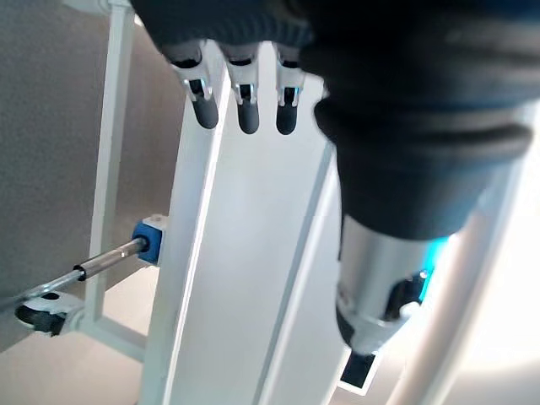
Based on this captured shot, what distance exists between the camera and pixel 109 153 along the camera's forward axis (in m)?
0.46

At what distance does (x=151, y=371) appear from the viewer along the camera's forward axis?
1.165 feet

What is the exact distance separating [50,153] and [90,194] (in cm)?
11.5

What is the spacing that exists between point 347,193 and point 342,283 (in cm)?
3.1

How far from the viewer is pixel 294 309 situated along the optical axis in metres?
0.25

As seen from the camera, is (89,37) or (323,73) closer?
(323,73)

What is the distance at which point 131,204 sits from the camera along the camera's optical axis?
27.72 inches

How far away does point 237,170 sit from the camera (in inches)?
10.04

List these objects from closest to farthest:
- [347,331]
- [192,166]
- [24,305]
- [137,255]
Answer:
1. [347,331]
2. [192,166]
3. [137,255]
4. [24,305]

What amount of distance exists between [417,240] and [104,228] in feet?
1.81

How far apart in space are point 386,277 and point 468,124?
40mm

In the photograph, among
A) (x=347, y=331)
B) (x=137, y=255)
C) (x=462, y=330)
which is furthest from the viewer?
(x=137, y=255)

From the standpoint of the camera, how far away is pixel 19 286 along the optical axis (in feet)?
1.67

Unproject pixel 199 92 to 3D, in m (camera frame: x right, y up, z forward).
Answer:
(-0.041, 0.068, 0.142)

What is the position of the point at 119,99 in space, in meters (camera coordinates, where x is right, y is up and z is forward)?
(-0.272, 0.206, 0.458)

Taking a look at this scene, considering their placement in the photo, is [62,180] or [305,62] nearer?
[305,62]

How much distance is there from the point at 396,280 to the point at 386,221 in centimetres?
1.8

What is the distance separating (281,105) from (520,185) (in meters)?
0.19

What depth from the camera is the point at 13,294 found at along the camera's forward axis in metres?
0.50

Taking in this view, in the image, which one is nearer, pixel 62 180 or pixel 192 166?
pixel 192 166

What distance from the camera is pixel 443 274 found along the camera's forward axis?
9.20 inches

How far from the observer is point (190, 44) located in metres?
0.09

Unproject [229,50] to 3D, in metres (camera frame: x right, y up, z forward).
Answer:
(-0.022, 0.078, 0.123)
